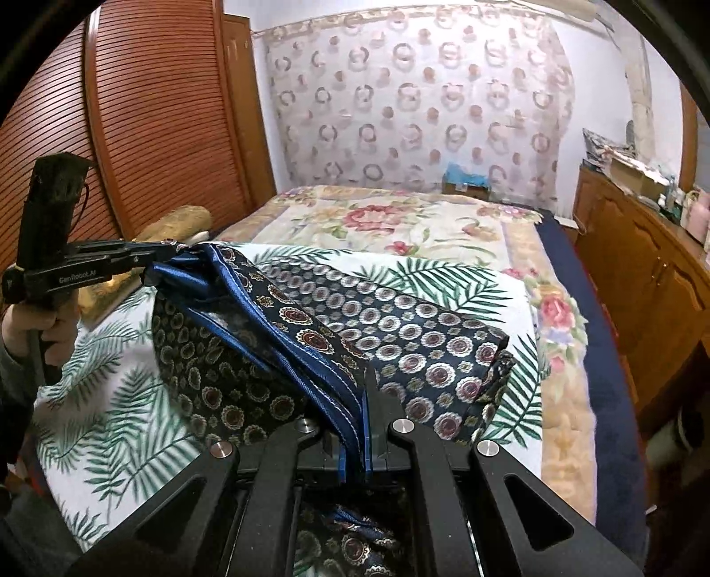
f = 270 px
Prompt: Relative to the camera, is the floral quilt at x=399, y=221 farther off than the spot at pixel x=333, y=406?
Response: yes

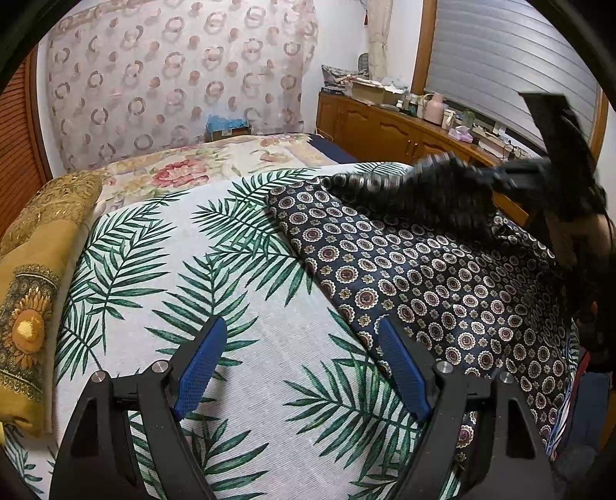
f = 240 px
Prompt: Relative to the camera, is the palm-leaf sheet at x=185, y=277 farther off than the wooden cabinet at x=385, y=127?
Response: no

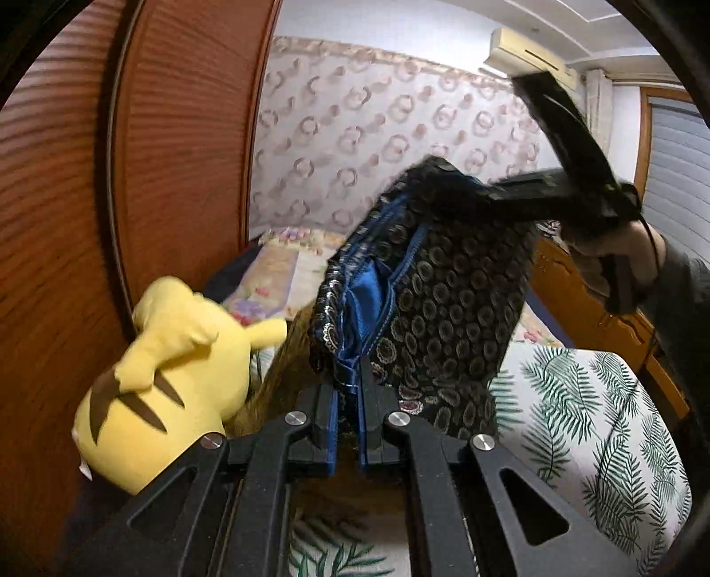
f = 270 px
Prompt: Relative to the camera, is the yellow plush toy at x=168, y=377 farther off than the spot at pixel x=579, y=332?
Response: no

